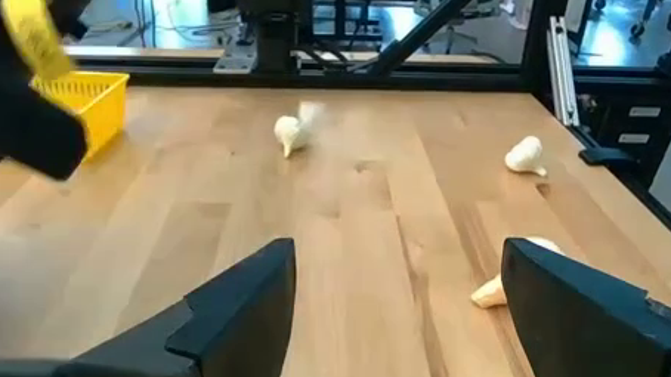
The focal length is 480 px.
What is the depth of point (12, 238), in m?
0.357
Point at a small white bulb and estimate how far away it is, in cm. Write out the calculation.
Location: (522, 158)
Edges: (505, 162), (542, 155)
Size in the image = √((542 − 505)² + (162 − 155)²) = 38 px
True size ≈ 3.6 cm
Distance = focal length × true size / size in the image = 480 × 3.6 / 38 = 45.5 cm
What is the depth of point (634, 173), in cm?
49.1
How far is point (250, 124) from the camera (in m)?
0.549
